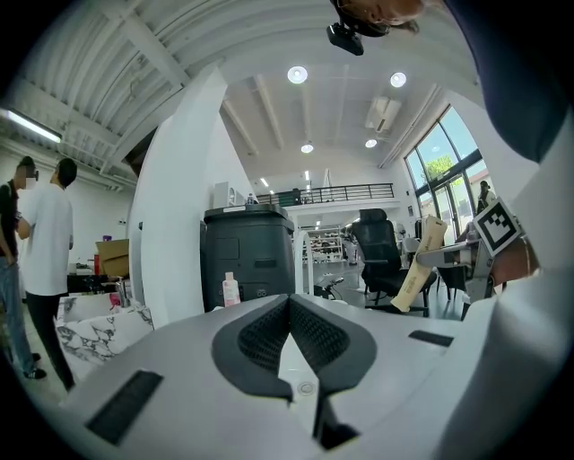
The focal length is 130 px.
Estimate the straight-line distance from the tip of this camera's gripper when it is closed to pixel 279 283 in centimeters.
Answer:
65.2

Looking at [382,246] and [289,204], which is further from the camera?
[289,204]

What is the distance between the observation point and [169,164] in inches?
20.22

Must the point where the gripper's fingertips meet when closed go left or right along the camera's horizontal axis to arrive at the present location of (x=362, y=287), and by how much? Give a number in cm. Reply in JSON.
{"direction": "right", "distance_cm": 134.1}

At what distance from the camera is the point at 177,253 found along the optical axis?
1.758 ft

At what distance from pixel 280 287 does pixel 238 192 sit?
6.939 feet

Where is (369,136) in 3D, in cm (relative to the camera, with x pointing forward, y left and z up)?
(472.1, -358.9, 410.2)

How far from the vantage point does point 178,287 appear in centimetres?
50.3

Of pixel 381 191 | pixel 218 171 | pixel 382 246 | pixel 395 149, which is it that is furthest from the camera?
pixel 381 191

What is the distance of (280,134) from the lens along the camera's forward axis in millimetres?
5488

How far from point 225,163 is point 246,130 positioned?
407.7 cm

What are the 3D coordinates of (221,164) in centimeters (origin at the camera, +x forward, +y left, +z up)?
(224.3, 120.9, 120.5)

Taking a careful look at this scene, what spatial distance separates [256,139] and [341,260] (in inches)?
265.80

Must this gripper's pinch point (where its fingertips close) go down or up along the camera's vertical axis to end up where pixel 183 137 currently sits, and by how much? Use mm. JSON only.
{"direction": "up", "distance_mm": 567}

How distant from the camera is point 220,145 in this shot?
2165 millimetres

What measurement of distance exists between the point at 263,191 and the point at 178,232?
6993 millimetres

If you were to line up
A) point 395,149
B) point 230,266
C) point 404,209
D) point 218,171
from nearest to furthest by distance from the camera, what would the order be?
point 230,266 → point 218,171 → point 395,149 → point 404,209

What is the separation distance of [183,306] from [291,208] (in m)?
5.72

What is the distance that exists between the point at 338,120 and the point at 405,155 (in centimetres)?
341.8

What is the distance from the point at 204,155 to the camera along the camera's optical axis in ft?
2.41

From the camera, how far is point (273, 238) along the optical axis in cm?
75.2

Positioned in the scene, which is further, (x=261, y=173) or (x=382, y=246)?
(x=261, y=173)

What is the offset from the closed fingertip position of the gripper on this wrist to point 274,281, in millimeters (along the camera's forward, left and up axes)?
(596, 74, -228)

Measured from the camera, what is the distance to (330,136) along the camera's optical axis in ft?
17.30

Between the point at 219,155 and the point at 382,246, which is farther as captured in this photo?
the point at 219,155

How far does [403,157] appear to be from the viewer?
4600 millimetres

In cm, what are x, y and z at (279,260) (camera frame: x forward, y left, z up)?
(74.0, 4.3, -16.9)
